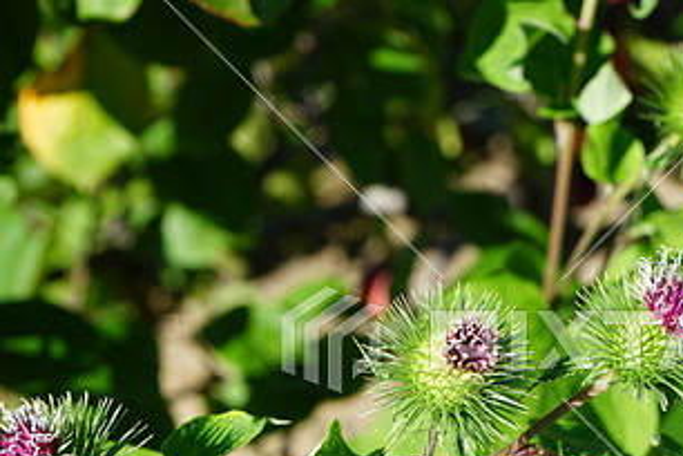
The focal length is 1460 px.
**What's the range from the camera to the green seed head at pixel <661, 327>? Tell me briefly.**
0.299m from the camera.

**Find the depth of the pink-purple floret at pixel <681, 307>. Answer in a sentence.**
It's 0.297m away.

**what is distance of the green spiky bur at pixel <449, 374> to the camera
Answer in a sentence.**
It's about 0.297m away.

